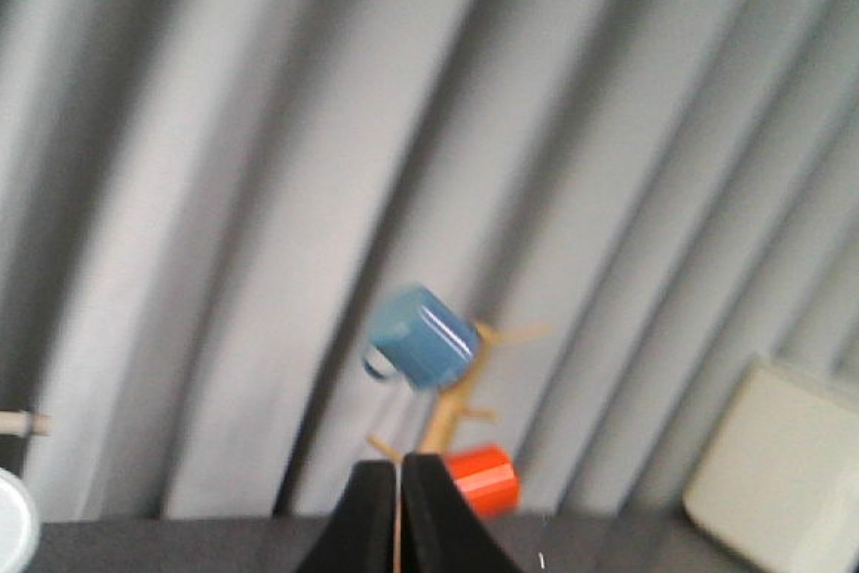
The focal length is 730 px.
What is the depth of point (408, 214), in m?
0.669
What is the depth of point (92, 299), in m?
0.577
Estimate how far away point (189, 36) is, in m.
0.533
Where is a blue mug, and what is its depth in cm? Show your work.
Pixel: (428, 345)
Edge pixels: (395, 373), (446, 307)
Span in pixels = √((446 − 395)² + (373 − 307)²) = 83 px
True span ≈ 7.3 cm
Distance from the camera = focal length × true span / span in pixels = 730 × 7.3 / 83 = 64.2 cm
